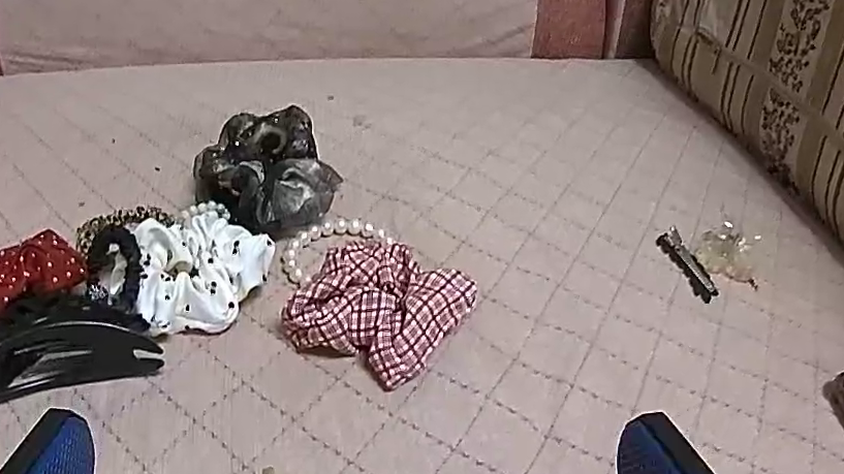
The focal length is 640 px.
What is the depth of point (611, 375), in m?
0.305
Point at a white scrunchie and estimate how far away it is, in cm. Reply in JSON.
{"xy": [202, 266], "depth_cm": 33.3}
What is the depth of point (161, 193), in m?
0.435
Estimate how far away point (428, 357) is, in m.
0.321
